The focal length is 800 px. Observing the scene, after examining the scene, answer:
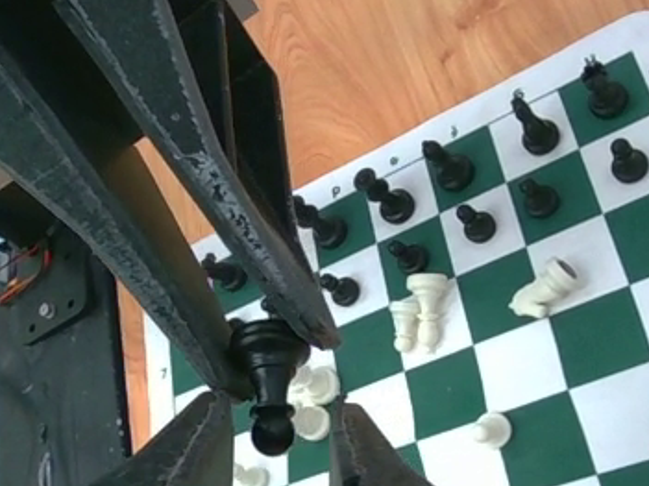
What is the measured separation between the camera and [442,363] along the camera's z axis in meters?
0.376

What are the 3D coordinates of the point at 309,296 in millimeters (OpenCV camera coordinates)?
(-3, 10, 147)

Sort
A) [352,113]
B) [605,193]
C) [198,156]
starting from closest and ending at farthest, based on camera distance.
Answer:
1. [198,156]
2. [605,193]
3. [352,113]

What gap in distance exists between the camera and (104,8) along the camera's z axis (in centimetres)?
13.5

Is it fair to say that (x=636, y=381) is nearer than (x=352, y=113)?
Yes

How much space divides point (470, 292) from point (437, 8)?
0.583ft

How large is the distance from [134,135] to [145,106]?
0.041 metres

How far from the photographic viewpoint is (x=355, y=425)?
121 mm

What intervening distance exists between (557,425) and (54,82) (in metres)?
0.262

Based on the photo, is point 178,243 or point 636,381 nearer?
point 178,243

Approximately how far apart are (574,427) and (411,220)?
13.8 centimetres

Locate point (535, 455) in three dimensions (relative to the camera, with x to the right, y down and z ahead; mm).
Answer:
(90, 92, 335)

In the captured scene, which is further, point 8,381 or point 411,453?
point 8,381

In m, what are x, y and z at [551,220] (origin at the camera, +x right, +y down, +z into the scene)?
(0.106, -0.010, 0.374)

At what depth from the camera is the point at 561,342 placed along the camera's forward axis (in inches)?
13.71

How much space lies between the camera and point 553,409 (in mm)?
338

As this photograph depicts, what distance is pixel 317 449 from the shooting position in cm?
39.4

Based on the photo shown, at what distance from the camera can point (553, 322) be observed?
1.160 ft

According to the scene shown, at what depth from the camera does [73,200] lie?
0.141 meters

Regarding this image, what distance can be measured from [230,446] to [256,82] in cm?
8.7

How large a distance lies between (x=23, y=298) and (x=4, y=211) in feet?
0.219

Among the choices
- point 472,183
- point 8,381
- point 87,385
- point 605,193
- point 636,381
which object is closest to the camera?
point 636,381

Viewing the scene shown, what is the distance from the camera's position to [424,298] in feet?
1.251
